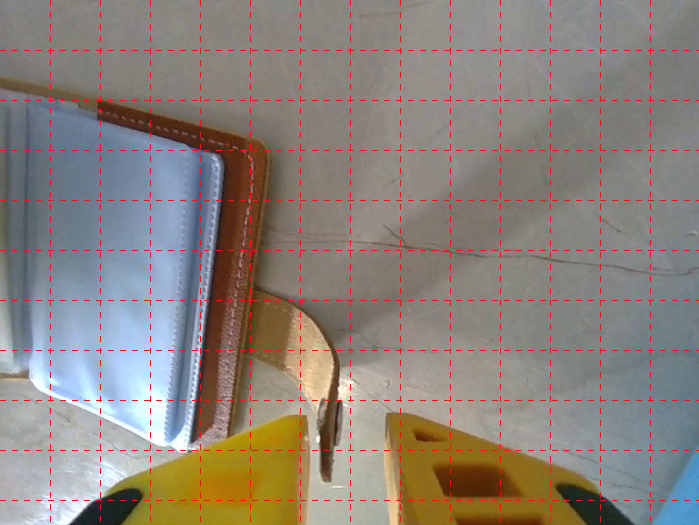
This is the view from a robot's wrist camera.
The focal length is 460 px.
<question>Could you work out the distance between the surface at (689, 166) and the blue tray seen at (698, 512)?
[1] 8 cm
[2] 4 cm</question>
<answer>[1] 8 cm</answer>
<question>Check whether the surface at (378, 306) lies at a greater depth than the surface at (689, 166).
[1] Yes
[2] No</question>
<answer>[1] Yes</answer>
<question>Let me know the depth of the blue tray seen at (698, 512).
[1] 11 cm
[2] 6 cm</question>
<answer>[1] 11 cm</answer>
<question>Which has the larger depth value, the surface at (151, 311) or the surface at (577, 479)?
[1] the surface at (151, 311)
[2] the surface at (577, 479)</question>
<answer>[1] the surface at (151, 311)</answer>
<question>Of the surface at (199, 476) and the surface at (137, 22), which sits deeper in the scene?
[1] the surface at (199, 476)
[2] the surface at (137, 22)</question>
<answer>[2] the surface at (137, 22)</answer>
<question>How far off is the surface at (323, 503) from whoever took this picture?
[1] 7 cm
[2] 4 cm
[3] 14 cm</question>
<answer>[3] 14 cm</answer>
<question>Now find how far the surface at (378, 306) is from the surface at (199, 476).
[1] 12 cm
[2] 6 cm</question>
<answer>[2] 6 cm</answer>
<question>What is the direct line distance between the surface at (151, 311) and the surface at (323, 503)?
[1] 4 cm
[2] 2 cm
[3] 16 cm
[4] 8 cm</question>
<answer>[4] 8 cm</answer>
